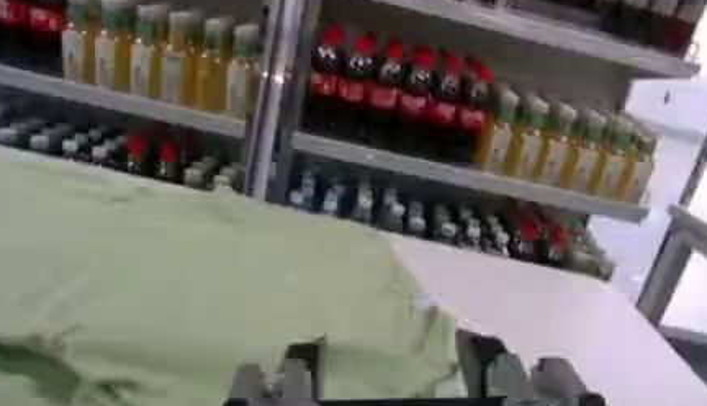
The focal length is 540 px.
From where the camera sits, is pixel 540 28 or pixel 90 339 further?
pixel 540 28

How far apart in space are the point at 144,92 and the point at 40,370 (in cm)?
108.7

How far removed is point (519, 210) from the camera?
1.472m

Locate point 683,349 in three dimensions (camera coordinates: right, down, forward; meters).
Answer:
(1.329, 0.588, 2.065)

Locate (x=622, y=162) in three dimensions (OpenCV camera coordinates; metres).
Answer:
(0.641, -0.095, 1.259)

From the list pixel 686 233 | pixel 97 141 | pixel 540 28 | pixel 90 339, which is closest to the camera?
pixel 90 339

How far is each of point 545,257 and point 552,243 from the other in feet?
0.137

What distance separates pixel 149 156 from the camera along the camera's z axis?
4.376 feet

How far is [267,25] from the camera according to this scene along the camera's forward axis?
1.128 metres

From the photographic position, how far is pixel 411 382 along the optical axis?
0.327 m

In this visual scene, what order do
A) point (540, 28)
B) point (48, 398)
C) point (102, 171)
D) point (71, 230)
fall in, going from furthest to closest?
1. point (540, 28)
2. point (102, 171)
3. point (71, 230)
4. point (48, 398)

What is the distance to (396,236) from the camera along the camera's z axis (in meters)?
0.579

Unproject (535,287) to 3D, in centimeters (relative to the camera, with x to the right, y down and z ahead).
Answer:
(18.5, 8.5, 53.3)

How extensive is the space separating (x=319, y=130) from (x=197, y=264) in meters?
0.883

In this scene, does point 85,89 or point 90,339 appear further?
point 85,89

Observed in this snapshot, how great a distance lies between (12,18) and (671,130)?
185.9 cm

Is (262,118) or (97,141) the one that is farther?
(97,141)

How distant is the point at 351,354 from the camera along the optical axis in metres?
0.341

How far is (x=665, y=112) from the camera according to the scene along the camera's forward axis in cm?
170.4

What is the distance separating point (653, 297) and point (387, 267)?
938 millimetres

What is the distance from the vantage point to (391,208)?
1.312 meters

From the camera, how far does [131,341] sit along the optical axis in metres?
0.300

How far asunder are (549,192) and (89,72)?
108.4 cm
